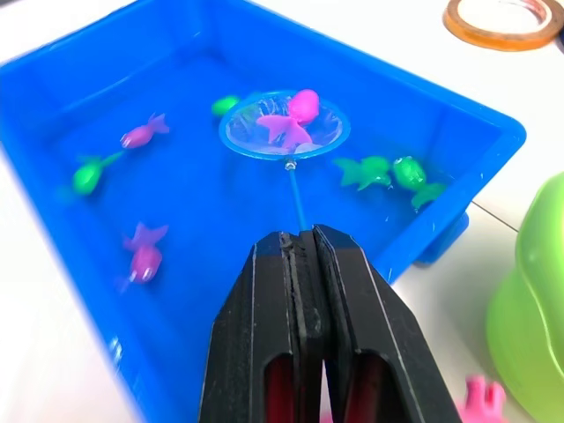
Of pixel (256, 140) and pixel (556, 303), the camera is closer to pixel (556, 303).
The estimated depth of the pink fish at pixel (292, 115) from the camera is 0.201 metres.
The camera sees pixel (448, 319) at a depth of 0.183 metres.
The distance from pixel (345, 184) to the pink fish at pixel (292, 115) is 0.055 metres.
